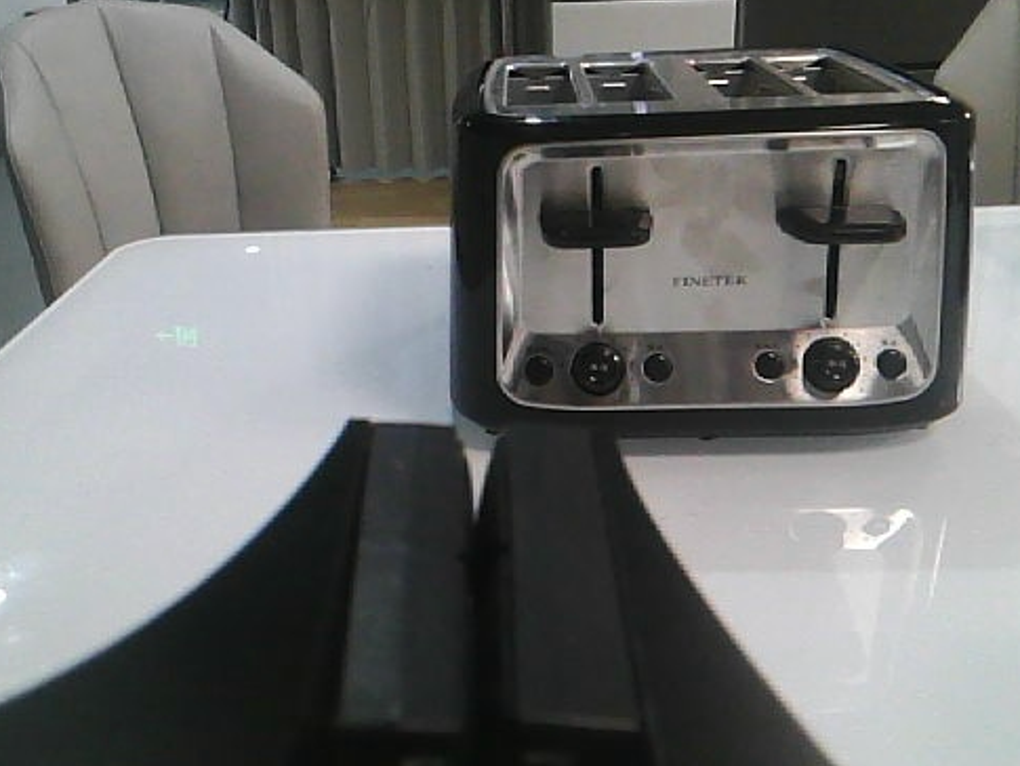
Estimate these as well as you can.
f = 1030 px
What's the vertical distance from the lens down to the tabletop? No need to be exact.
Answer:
~265 millimeters.
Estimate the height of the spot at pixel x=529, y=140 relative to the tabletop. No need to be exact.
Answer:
~163 millimeters.
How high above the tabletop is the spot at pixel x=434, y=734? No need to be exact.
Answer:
~212 millimeters.
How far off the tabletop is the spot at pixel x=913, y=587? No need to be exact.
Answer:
~0 millimeters.
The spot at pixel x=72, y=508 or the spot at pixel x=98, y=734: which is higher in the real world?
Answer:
The spot at pixel x=98, y=734.
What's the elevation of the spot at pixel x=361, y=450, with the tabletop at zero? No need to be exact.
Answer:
~211 millimeters.
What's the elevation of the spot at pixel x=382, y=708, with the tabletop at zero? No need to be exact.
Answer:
~212 millimeters.
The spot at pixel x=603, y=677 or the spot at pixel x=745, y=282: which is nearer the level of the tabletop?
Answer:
The spot at pixel x=745, y=282.
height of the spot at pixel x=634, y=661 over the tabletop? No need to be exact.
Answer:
~212 millimeters.
